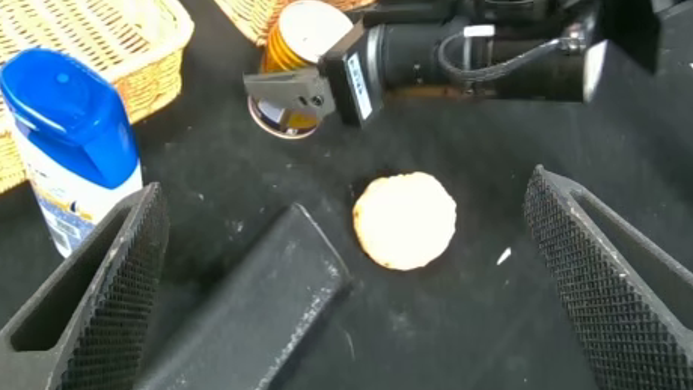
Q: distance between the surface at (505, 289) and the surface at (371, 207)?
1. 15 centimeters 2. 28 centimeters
1.
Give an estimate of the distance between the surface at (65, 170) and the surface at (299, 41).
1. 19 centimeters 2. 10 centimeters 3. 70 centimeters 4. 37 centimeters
1.
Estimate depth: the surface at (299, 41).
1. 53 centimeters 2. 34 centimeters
2.
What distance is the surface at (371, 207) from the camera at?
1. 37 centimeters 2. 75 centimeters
1.
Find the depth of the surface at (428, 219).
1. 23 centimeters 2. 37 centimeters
2.
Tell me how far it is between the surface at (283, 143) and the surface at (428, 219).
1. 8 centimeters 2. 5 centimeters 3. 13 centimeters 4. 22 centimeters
3.
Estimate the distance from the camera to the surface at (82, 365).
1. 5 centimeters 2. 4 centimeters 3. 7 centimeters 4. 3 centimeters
3.
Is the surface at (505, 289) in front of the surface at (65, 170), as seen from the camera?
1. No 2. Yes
1.
